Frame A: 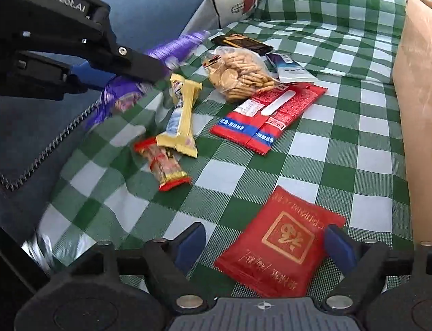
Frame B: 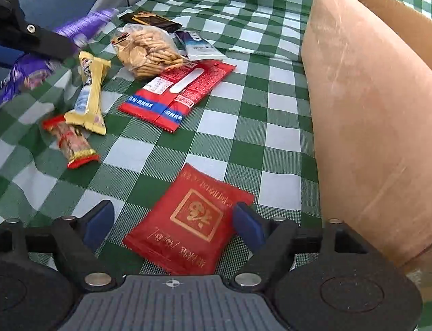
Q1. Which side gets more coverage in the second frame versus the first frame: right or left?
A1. Right

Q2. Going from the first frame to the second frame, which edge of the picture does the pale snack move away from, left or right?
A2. Right

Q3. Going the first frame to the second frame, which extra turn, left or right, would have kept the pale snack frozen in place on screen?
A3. Left

